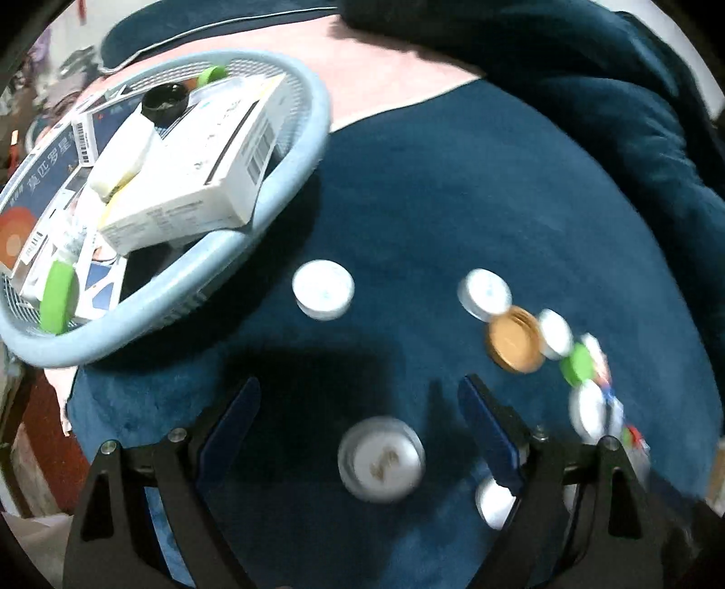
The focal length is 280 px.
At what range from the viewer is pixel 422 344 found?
0.473 feet

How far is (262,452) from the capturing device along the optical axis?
0.365 ft

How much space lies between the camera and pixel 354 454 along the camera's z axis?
0.11 meters

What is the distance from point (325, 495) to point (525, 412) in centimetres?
11.9

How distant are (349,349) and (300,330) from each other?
26 millimetres

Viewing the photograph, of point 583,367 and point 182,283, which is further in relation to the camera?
point 583,367

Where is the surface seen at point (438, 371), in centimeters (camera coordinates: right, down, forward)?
(4.0, 3.7, 13.9)

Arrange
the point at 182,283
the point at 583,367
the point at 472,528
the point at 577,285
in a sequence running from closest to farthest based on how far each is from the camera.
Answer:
the point at 182,283 → the point at 472,528 → the point at 583,367 → the point at 577,285

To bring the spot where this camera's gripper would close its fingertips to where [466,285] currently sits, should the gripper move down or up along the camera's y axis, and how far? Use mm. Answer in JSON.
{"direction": "up", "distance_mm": 44}

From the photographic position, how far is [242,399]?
3.60 inches

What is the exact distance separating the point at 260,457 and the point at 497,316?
149 millimetres

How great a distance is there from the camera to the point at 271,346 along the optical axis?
133mm

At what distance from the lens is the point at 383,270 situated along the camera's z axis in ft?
0.52

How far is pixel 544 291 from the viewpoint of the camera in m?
0.17

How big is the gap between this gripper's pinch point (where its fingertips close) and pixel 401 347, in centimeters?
2.6

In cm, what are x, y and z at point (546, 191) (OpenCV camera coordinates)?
(19.4, -11.6, 22.9)

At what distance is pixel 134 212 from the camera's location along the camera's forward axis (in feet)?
0.23

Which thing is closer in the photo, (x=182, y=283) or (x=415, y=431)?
(x=182, y=283)

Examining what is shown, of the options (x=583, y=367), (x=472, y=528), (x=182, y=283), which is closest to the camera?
(x=182, y=283)

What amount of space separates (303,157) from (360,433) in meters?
0.12

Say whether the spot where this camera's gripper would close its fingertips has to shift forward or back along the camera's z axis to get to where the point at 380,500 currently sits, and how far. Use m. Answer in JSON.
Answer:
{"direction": "back", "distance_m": 0.025}

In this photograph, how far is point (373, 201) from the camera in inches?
7.11

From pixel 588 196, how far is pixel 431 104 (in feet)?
0.75

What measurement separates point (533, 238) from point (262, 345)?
21.4cm

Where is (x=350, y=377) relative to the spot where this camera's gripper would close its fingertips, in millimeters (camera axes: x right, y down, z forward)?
(-5, 2, 2)

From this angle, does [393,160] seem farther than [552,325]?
Yes

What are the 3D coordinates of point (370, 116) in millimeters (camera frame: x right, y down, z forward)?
(9, -181, 229)
